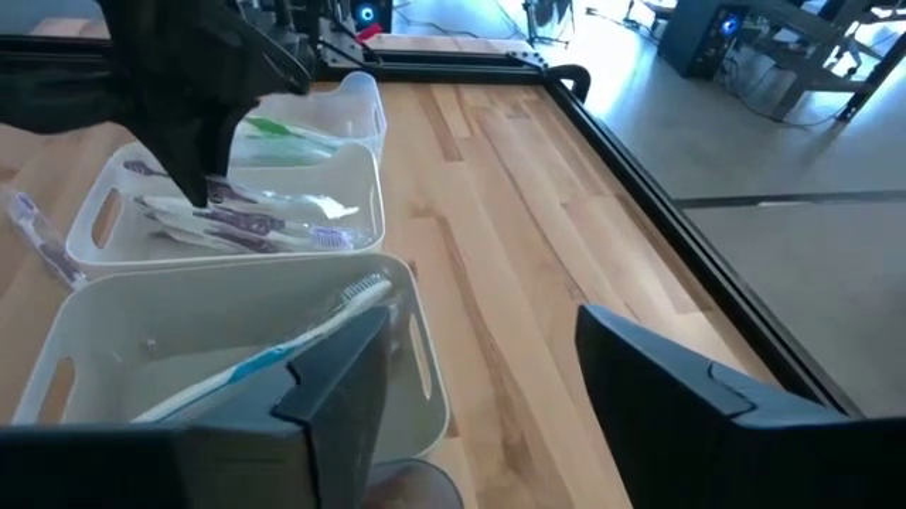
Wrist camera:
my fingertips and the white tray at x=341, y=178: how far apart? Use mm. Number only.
333
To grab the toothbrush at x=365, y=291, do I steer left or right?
left
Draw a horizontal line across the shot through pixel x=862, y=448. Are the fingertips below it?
no
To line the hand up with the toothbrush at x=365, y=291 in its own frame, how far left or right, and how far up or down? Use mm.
64 left; 71 down
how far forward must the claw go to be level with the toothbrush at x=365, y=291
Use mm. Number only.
167
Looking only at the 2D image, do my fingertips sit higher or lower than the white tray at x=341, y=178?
lower
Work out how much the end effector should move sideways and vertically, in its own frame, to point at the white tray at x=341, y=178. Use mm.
108 left; 29 down
